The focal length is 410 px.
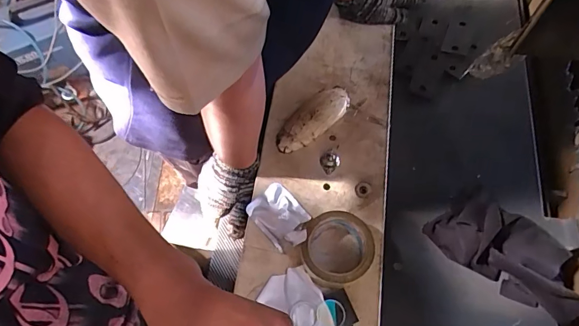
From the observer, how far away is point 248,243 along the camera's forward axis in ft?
2.048

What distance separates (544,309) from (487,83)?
36.8cm

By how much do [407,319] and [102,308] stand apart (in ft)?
1.357

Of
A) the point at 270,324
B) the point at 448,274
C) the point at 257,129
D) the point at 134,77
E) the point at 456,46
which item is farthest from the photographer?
the point at 456,46

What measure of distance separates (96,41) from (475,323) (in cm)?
63.7

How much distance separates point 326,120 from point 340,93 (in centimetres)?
5.9

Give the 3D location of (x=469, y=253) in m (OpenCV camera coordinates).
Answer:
(0.259, 0.131, 0.596)

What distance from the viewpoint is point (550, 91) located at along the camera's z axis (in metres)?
0.780

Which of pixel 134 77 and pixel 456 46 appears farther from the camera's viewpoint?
pixel 456 46

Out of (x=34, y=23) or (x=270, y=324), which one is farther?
(x=34, y=23)

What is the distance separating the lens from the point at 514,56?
0.667 m

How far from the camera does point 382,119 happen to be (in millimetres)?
711

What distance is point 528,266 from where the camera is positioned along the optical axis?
0.601 meters

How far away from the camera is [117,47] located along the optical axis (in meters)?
0.502

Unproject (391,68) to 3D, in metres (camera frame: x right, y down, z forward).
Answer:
(0.189, -0.175, 0.764)

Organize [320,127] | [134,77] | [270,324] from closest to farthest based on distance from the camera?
[270,324], [134,77], [320,127]

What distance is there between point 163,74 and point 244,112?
14.8 cm

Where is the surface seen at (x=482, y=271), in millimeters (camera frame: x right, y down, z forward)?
(285, 161, 612)

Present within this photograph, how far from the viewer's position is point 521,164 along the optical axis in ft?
2.278

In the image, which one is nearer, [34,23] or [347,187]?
[347,187]

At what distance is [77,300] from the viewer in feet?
1.113

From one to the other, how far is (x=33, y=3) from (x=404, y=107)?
5.266 ft

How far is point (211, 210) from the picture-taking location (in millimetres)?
673
